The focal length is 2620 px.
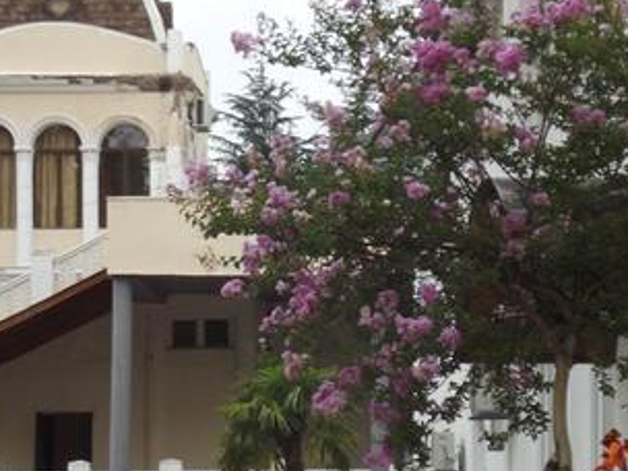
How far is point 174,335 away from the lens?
56198mm

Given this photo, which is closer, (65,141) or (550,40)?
(550,40)

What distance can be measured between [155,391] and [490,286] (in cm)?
4170

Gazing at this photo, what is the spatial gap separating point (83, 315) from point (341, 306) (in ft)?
121

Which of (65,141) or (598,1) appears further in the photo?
(65,141)

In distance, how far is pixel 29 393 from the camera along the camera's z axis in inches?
2207

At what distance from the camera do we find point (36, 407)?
56176mm

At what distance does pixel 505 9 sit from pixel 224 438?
12.2m

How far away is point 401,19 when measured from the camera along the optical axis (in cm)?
1503

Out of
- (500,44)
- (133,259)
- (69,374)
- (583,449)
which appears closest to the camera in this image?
(500,44)

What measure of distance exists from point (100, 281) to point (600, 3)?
110ft

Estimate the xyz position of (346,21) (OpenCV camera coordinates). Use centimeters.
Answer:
(18, -123, 1513)

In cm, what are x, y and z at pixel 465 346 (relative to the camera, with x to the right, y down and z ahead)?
(88, 64, 1524)

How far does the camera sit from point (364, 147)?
1465 centimetres

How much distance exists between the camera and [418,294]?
1497 centimetres

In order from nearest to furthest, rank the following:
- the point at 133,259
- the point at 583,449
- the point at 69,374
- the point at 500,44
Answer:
the point at 500,44 < the point at 583,449 < the point at 133,259 < the point at 69,374

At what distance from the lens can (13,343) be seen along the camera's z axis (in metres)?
53.3

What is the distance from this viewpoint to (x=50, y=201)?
6142 cm

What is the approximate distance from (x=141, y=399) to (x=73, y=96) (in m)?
8.20

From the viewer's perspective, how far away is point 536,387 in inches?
610

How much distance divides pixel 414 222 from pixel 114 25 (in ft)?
157

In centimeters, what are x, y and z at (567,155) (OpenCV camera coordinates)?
(139, -44, 1435)
